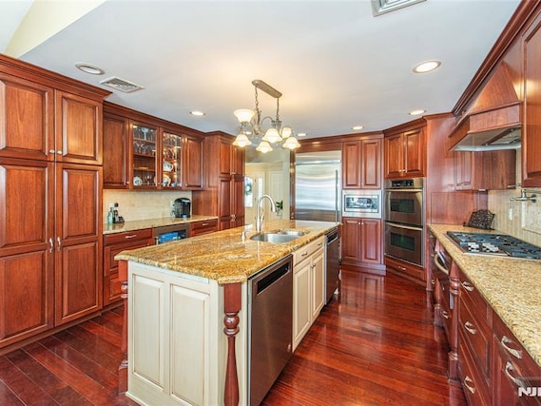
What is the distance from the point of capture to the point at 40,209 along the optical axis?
2259mm

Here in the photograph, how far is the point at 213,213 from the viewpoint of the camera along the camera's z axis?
4.42 meters

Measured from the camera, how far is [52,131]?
232 cm

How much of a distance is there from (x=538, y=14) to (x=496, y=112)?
47 centimetres

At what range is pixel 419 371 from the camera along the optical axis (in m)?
1.91

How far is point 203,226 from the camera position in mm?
4068

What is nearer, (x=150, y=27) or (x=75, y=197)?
(x=150, y=27)

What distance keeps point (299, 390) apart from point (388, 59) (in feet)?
8.02

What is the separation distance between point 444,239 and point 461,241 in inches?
11.3

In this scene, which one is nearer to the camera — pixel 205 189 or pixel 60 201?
pixel 60 201

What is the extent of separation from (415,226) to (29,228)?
4.34m

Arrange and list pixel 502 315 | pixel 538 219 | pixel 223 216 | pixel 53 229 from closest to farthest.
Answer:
pixel 502 315 → pixel 538 219 → pixel 53 229 → pixel 223 216

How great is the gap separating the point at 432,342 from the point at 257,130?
2432 millimetres

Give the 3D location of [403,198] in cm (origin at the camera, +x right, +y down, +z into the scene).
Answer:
(199, -7, 393)

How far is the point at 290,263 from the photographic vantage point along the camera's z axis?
6.28 feet

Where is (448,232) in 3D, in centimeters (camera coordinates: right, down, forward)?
(177, 29, 261)

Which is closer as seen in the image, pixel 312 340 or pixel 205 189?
pixel 312 340

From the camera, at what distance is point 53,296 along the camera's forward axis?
235 cm

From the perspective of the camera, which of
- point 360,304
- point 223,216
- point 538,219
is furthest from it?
point 223,216

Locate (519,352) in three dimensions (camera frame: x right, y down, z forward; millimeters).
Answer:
(812, 486, 853)

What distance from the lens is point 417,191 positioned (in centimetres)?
369

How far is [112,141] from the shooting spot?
3.13 m

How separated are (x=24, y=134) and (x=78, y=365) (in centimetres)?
187
